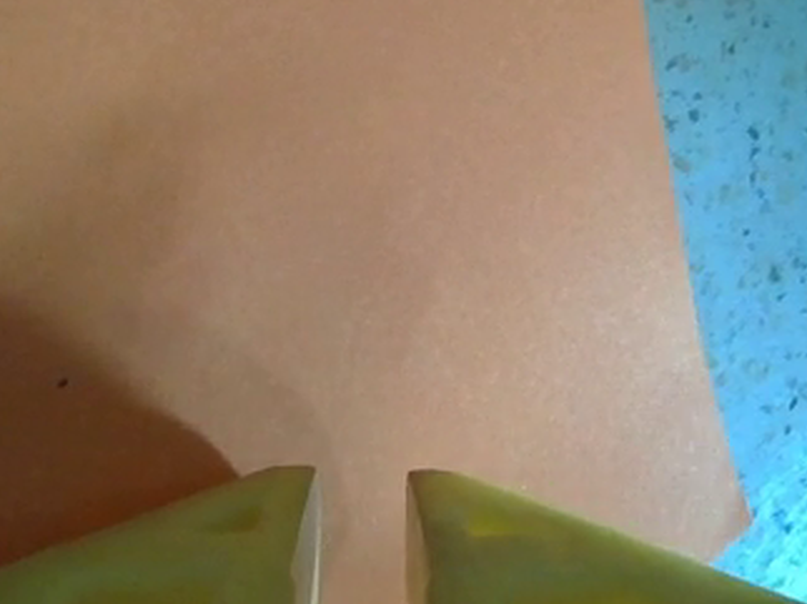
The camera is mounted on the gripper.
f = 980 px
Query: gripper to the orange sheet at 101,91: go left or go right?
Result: Left!
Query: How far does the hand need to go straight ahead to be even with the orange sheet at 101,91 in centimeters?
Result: About 1.6 centimetres, forward only.
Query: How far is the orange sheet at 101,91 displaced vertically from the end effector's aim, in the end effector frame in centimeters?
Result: Nudge it 3.8 centimetres up.
